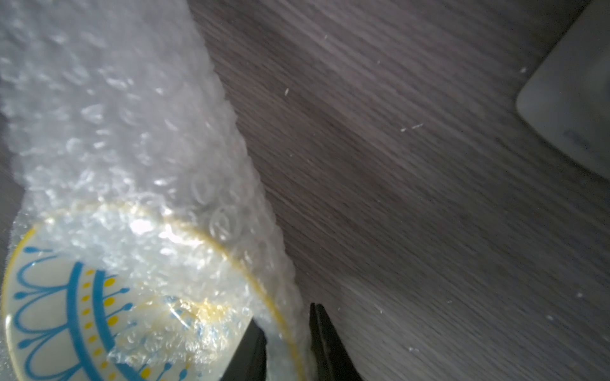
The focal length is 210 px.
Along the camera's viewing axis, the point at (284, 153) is 10.5 cm out.
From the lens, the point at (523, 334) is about 9.6 cm away.
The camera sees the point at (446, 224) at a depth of 9.5 cm.
